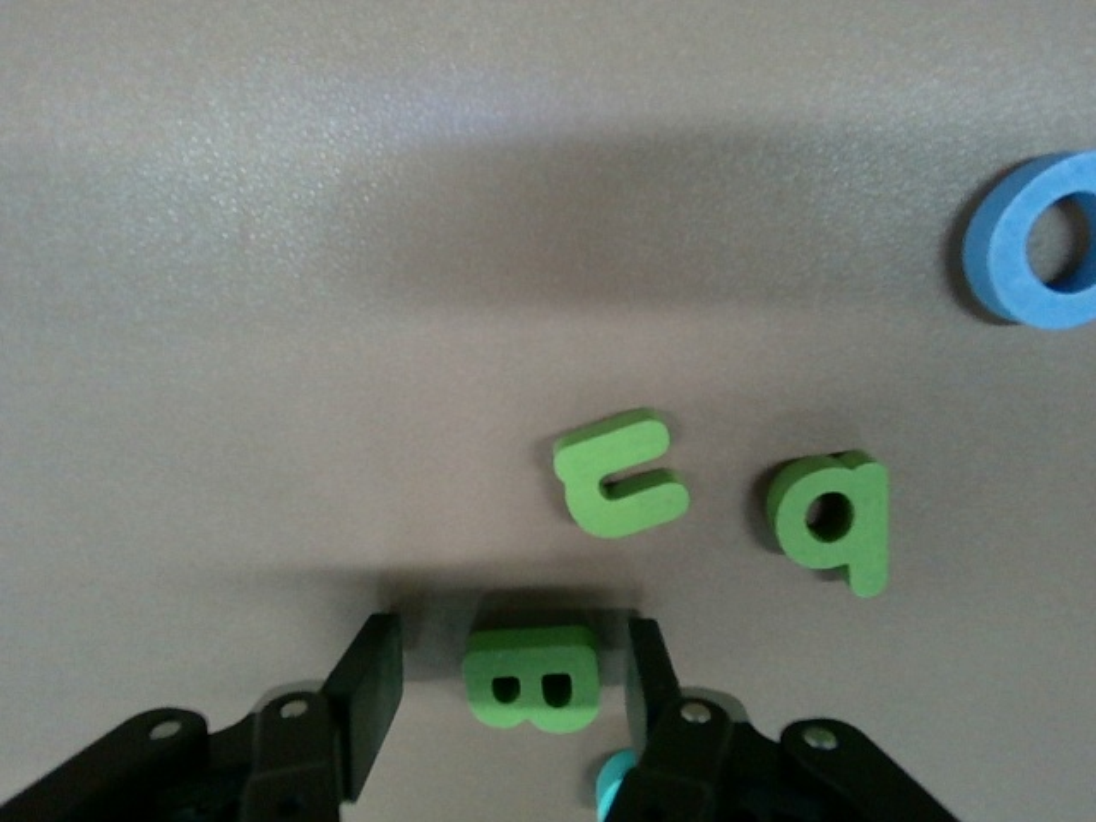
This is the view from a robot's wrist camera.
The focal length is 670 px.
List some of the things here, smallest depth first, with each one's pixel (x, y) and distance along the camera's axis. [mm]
- cyan plastic object: [995, 259], 125 mm
- cyan plastic object: [586, 458], 135 mm
- cyan plastic object: [826, 511], 148 mm
- cyan plastic object: [547, 679], 156 mm

